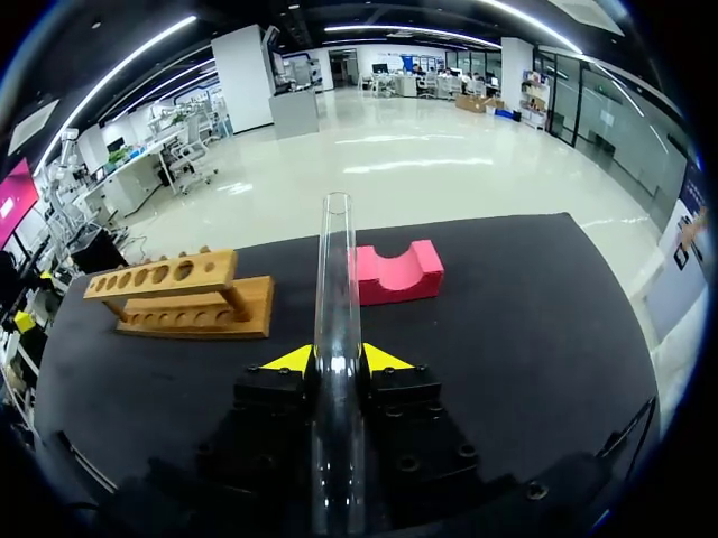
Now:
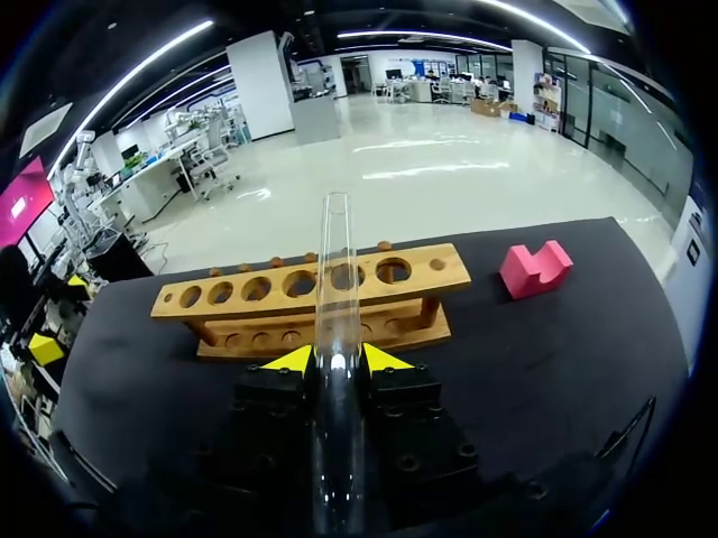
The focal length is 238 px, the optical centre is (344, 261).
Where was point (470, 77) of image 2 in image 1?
[458, 73]
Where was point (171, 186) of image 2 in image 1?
[152, 180]
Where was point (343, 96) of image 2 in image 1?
[330, 90]
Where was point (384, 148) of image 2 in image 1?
[361, 142]
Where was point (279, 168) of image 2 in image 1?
[257, 162]
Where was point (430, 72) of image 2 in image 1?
[417, 67]
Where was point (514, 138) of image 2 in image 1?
[499, 134]
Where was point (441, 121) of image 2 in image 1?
[425, 116]
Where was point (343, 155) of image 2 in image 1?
[320, 149]
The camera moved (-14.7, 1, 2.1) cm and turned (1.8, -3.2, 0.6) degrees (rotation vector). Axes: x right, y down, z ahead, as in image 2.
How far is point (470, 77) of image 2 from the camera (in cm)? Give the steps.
Match in image 1: (458, 73)
Lens distortion: too large to triangulate
Depth ≈ 433.2 cm
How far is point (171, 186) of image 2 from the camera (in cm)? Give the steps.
Match in image 1: (152, 180)
Lens distortion: too large to triangulate
Depth ≈ 295.1 cm
